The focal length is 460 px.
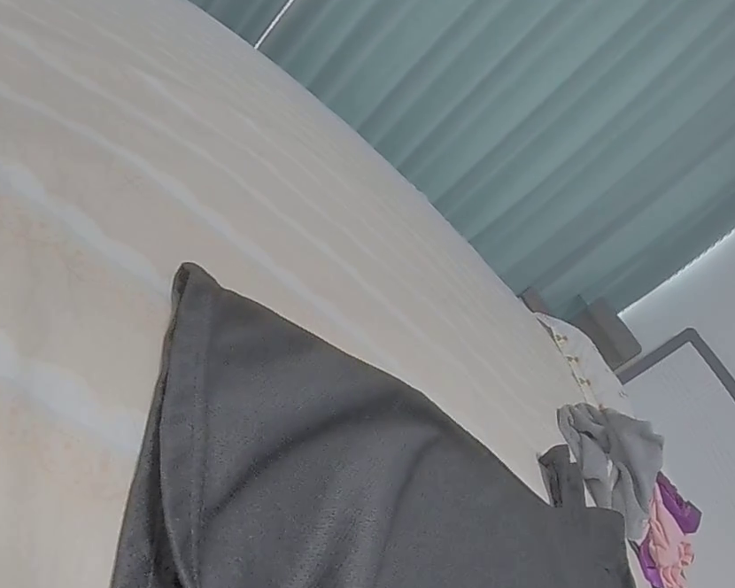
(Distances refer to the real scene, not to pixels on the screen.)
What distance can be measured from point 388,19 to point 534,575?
61.00 inches

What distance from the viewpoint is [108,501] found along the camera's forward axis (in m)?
0.098

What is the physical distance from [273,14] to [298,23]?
8.2 cm

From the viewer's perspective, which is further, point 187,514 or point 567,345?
point 567,345

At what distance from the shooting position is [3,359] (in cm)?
10.0

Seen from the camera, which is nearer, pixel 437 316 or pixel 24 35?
pixel 24 35

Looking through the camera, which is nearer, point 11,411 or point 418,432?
point 11,411

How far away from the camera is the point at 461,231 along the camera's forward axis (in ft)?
5.906

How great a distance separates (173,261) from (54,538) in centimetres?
14.0

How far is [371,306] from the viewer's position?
358mm

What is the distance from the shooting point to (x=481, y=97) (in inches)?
62.09

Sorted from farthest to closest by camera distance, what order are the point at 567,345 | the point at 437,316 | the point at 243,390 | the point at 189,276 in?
the point at 567,345 → the point at 437,316 → the point at 189,276 → the point at 243,390

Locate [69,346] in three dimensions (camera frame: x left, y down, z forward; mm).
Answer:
(91, 13, 122)

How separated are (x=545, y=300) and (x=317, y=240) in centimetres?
185.1

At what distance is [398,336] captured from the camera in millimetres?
360

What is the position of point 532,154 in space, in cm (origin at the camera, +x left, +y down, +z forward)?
(-59.1, -49.8, 169.1)

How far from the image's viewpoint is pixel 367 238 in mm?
490

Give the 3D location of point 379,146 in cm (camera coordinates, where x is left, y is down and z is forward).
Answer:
(-5.3, -49.5, 161.1)

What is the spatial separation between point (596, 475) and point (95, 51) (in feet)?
2.511

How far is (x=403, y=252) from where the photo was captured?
579 mm

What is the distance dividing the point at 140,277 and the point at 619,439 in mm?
722

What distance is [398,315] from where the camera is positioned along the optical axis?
0.392 meters

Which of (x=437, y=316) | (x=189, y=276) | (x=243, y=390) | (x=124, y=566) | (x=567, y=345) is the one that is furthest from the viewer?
(x=567, y=345)
